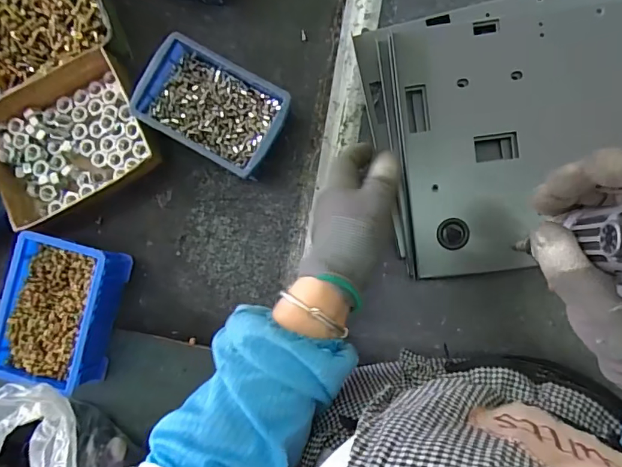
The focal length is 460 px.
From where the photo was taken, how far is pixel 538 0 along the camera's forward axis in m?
0.463

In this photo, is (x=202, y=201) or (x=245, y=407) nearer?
(x=245, y=407)

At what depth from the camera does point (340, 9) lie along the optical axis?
0.516m

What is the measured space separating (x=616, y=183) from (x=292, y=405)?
0.248m

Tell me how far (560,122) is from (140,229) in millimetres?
453

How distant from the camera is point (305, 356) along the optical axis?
1.043 ft

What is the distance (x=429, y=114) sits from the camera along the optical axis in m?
0.446

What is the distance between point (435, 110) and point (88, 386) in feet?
1.490

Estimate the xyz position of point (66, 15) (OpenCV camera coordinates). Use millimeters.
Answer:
(-260, -232, 520)

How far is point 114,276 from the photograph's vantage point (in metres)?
0.485

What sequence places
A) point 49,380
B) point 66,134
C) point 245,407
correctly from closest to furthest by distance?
point 245,407, point 49,380, point 66,134

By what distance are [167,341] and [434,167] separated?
33.6 centimetres

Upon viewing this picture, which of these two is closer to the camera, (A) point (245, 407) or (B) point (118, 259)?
(A) point (245, 407)

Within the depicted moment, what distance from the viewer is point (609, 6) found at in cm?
42.0

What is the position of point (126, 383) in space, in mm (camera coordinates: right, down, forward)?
(-196, 161, 502)

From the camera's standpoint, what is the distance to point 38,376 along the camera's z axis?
1.542ft

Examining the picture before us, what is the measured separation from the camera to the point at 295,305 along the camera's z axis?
1.144 feet

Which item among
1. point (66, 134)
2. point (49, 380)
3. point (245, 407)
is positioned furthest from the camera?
point (66, 134)

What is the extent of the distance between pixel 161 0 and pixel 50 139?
198 mm

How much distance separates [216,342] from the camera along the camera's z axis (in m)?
0.356

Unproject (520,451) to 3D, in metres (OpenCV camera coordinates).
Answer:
(0.101, 0.105, 0.212)

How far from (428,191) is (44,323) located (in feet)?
1.322

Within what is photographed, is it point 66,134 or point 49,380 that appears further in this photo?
point 66,134
